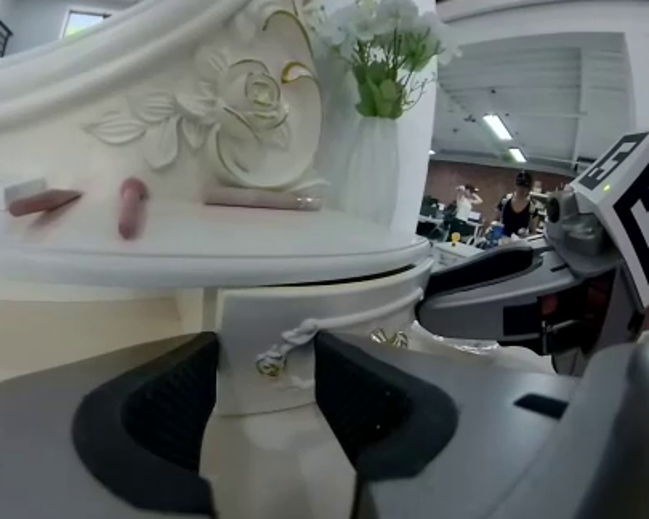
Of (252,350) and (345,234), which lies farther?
(345,234)

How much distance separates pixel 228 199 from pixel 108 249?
131 millimetres

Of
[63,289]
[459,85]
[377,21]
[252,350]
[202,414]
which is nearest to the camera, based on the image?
[202,414]

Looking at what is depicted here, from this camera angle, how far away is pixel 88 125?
103 millimetres

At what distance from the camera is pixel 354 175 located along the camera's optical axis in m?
0.277

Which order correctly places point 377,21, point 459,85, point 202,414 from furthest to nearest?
point 459,85
point 377,21
point 202,414

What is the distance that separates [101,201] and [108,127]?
0.188ft

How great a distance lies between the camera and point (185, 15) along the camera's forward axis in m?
0.102

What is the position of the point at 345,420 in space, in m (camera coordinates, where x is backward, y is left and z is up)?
(-0.086, -0.010, -0.059)

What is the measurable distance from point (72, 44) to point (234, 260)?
0.187 metres

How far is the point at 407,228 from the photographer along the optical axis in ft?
1.635

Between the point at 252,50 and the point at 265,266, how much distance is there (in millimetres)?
202

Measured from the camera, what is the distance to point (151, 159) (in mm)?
144

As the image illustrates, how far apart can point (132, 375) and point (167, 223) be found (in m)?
0.087

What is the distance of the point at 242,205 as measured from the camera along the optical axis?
0.196 meters

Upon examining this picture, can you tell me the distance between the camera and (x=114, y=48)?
83mm

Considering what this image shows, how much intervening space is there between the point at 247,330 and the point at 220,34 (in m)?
0.223

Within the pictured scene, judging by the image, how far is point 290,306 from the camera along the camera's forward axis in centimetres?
10.2

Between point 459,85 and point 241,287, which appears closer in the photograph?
point 241,287

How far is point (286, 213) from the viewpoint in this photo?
0.679 ft

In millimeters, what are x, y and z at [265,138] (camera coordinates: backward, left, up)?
(-193, 50, 108)

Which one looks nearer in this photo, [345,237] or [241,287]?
[241,287]

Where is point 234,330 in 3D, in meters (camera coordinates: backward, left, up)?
(-0.096, 0.036, -0.031)
